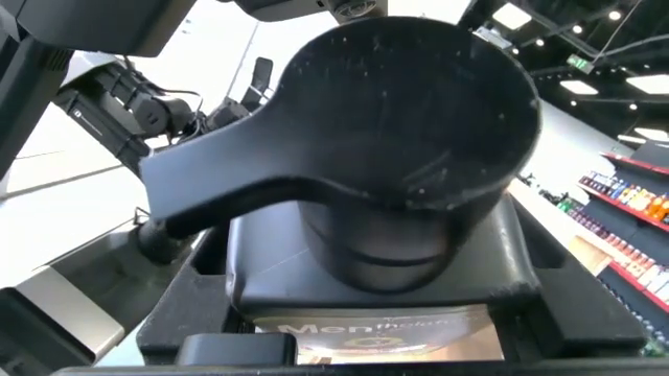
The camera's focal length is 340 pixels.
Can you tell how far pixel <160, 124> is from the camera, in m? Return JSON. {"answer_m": 0.513}
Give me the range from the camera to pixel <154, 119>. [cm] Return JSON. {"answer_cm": 51.4}
